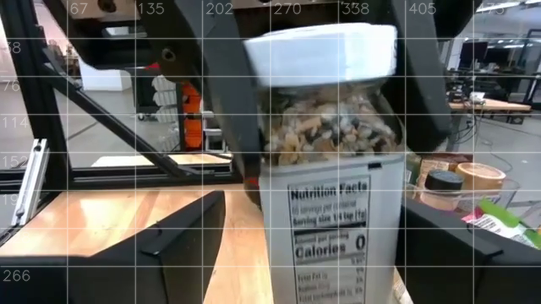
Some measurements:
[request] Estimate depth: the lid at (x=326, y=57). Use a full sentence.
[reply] From where the picture was taken, the lid at (x=326, y=57) is about 6.3 centimetres away.
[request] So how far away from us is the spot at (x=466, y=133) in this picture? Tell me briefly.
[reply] The scene depth at the spot at (x=466, y=133) is 276.7 centimetres.
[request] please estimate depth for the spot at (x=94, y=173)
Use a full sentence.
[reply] The distance from the camera to the spot at (x=94, y=173) is 56.8 centimetres.
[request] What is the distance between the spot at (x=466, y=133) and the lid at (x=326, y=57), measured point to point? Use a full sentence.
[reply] The lid at (x=326, y=57) lies at a distance from the spot at (x=466, y=133) of about 335.7 centimetres.
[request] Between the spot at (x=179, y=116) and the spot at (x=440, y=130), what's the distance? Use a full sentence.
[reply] The estimated distance from the spot at (x=440, y=130) to the spot at (x=179, y=116) is 270.7 centimetres.
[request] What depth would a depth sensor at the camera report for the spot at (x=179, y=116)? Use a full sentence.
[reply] From the viewpoint of this photo, the spot at (x=179, y=116) is 259.0 centimetres away.
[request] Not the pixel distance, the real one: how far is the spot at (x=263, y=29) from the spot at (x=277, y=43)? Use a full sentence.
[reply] The spot at (x=263, y=29) and the spot at (x=277, y=43) are 4.7 centimetres apart.
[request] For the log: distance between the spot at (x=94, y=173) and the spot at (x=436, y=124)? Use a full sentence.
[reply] The spot at (x=436, y=124) lies at a distance from the spot at (x=94, y=173) of about 65.1 centimetres.
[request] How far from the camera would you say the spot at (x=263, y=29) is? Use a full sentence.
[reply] From where the picture was taken, the spot at (x=263, y=29) is about 10.6 centimetres away.
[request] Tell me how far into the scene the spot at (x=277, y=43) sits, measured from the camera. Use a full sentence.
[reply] The spot at (x=277, y=43) lies at roughly 6.4 centimetres from the camera.
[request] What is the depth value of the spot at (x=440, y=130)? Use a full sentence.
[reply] Relative to the camera, the spot at (x=440, y=130) sits at a depth of 7.0 centimetres.
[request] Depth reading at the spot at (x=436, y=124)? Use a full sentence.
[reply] The z-distance from the camera to the spot at (x=436, y=124) is 7.0 centimetres.
